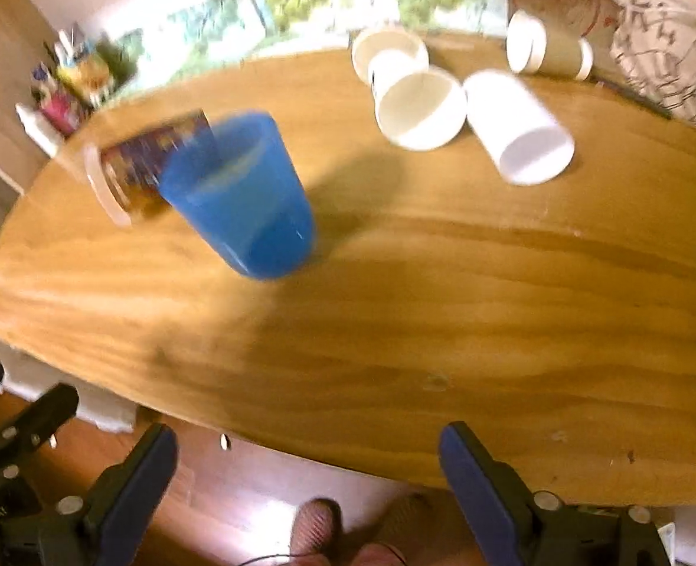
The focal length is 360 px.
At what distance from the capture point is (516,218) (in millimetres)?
241

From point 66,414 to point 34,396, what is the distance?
2.593 ft

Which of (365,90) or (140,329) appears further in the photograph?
(365,90)

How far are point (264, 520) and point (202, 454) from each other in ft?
0.879

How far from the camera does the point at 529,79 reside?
0.320m

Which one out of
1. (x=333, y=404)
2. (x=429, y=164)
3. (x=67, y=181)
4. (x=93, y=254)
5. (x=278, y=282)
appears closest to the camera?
(x=333, y=404)

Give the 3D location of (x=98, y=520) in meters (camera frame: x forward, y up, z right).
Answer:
(0.052, -0.050, -0.053)

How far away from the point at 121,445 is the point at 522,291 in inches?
49.88

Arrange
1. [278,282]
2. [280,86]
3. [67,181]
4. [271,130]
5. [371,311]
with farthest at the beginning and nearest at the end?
[67,181]
[280,86]
[278,282]
[371,311]
[271,130]

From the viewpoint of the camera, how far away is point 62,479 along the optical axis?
3.082ft

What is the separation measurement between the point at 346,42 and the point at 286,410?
446mm

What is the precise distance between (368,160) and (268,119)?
12.4 cm

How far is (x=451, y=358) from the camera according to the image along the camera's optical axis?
0.205m

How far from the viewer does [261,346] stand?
23.0cm

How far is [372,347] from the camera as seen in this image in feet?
0.710

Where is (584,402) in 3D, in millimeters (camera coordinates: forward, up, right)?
(176, -65, 144)

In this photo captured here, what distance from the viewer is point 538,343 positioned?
198 mm

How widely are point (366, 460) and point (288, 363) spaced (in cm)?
7.7

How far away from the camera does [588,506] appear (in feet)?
0.495

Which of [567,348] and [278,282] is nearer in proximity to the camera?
[567,348]

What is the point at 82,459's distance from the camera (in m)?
0.964

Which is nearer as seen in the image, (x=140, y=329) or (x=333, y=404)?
(x=333, y=404)

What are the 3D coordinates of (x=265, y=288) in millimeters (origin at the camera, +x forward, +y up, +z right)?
(250, -3, -57)
